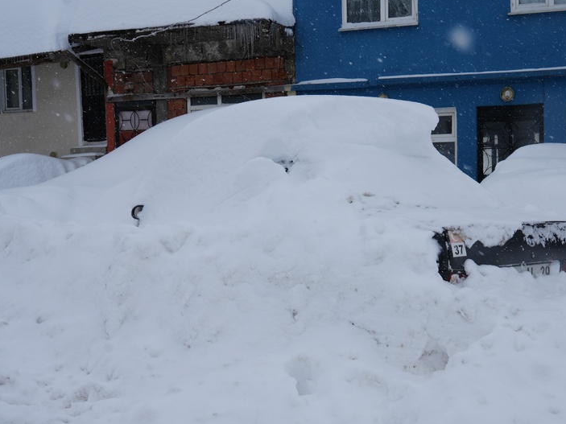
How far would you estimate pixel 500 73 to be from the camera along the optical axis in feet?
39.1

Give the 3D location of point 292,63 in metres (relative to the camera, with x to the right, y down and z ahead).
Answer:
(0.22, -2.95, 13.42)

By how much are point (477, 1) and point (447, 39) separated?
2.79 ft

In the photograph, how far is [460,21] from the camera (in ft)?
40.2

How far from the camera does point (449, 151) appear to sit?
41.5 feet

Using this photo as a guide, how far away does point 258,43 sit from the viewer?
12.9m

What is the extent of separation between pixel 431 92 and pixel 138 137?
19.6ft

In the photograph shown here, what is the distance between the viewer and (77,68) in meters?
16.4

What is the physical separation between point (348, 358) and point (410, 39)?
10.3m

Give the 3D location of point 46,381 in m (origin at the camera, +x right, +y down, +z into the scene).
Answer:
(-1.31, 0.95, 3.84)

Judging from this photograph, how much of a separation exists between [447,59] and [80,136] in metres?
8.80

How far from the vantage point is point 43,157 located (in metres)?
11.6

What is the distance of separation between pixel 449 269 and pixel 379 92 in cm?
981

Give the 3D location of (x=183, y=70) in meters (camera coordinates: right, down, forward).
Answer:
(-2.02, -2.92, 14.14)

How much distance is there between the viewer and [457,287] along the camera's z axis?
11.4 feet

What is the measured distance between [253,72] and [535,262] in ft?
33.9

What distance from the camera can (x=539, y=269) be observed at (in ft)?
12.5

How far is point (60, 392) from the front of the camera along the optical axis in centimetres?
372
